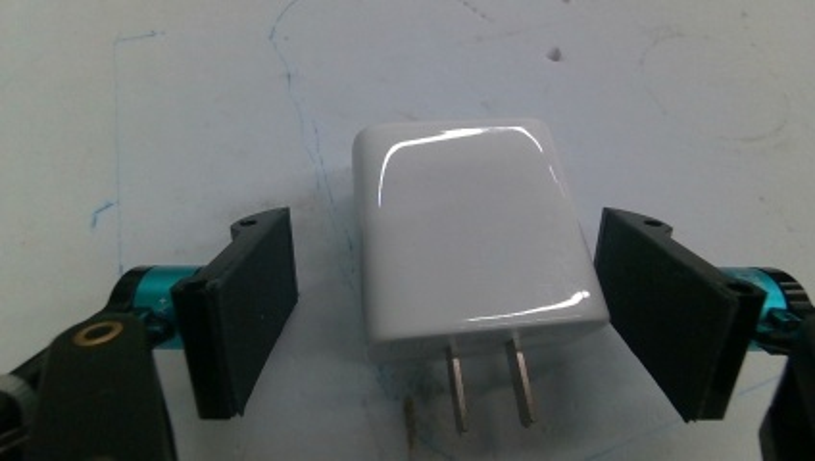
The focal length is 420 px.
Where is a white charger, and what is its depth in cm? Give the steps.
Location: (483, 287)
Edges: (361, 283), (591, 262)
Apparent span = sqrt((591 - 361)**2 + (283 - 262)**2) = 231 px
Real span ~ 4.2 cm
Depth = focal length * real span / apparent span = 420 * 4.2 / 231 = 7.6 cm
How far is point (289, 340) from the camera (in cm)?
9.7
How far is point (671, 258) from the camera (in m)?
0.069
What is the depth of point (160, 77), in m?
0.132
